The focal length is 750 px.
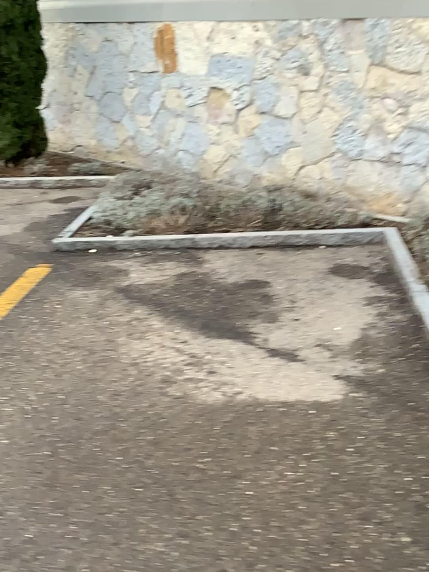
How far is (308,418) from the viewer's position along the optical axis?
2.87 meters

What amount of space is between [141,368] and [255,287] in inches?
45.6

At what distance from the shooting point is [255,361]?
3.37 m

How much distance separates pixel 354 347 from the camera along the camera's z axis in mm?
3435

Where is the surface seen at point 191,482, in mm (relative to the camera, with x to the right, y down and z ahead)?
(-75, 647, 2506)

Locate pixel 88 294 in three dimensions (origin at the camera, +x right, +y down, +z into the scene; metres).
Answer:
(-0.72, 0.05, 4.34)

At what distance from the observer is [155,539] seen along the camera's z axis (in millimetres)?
2241

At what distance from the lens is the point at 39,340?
147 inches

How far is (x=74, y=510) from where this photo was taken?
94.2 inches

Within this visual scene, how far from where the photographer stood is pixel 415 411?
9.37 ft

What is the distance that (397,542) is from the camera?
84.8 inches

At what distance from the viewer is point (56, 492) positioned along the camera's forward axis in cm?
249

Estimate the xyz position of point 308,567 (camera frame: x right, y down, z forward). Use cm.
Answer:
(26, 77, 208)
